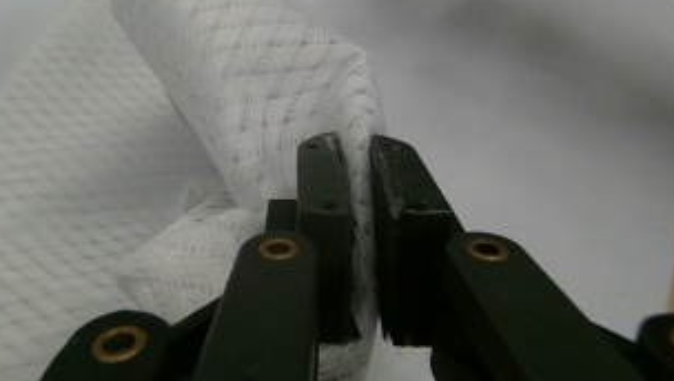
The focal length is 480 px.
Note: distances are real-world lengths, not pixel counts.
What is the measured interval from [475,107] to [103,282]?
200mm

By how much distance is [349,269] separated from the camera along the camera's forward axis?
8.4 cm

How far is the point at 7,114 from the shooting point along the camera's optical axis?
17.4 centimetres

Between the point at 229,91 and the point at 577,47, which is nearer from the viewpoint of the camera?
the point at 229,91

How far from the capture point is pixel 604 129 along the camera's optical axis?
29.4cm

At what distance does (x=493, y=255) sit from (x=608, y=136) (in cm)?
25.7

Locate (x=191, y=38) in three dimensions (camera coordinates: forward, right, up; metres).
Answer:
(0.123, -0.038, 0.040)

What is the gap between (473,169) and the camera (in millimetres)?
242

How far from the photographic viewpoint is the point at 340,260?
82 mm

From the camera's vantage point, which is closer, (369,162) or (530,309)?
(530,309)

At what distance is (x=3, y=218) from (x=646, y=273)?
29.0 centimetres

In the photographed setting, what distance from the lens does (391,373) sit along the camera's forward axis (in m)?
0.185

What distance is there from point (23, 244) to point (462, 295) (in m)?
0.152

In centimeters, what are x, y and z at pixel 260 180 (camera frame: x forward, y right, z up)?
(12.7, -2.0, 0.3)

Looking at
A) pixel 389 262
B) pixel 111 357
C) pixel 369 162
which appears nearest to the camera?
pixel 111 357

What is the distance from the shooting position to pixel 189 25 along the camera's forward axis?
0.400 ft

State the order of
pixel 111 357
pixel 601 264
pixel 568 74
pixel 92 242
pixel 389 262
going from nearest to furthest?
1. pixel 111 357
2. pixel 389 262
3. pixel 92 242
4. pixel 601 264
5. pixel 568 74

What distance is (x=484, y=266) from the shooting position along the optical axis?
73mm

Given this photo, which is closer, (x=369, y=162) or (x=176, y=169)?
(x=369, y=162)

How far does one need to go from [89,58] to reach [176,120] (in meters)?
0.046

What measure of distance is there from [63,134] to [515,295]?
0.572 feet

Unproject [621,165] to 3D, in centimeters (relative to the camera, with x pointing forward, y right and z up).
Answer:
(28.5, 16.2, 1.5)

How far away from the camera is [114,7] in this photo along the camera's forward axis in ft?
0.504
